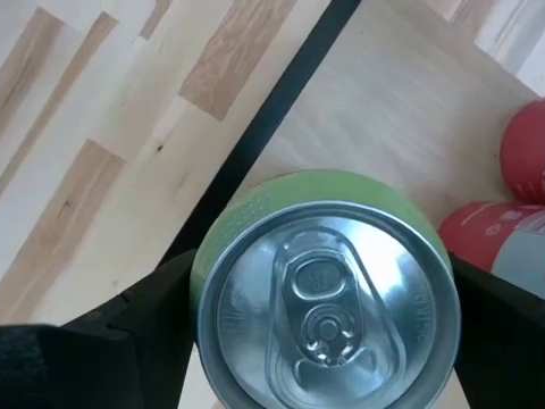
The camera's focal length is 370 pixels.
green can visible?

yes

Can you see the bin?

no

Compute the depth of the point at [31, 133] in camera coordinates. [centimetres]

approx. 32.6 cm

